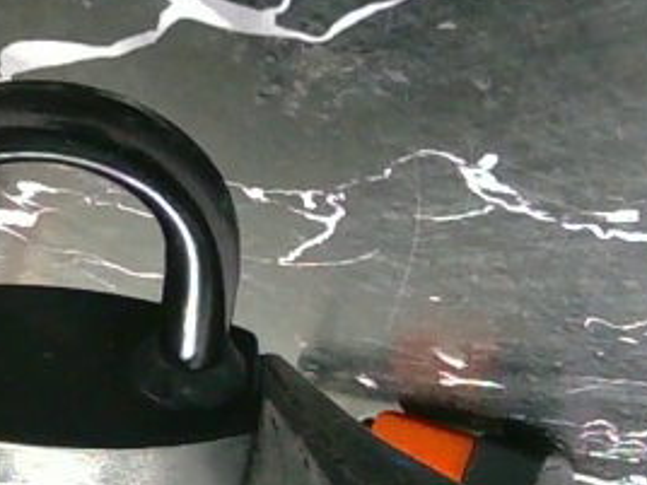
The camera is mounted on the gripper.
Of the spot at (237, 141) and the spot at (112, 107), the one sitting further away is the spot at (237, 141).
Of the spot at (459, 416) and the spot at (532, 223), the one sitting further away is the spot at (459, 416).
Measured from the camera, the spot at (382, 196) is six inches away.
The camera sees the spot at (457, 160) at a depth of five inches.
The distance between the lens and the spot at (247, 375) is five inches.
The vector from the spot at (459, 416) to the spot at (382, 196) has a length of five inches.
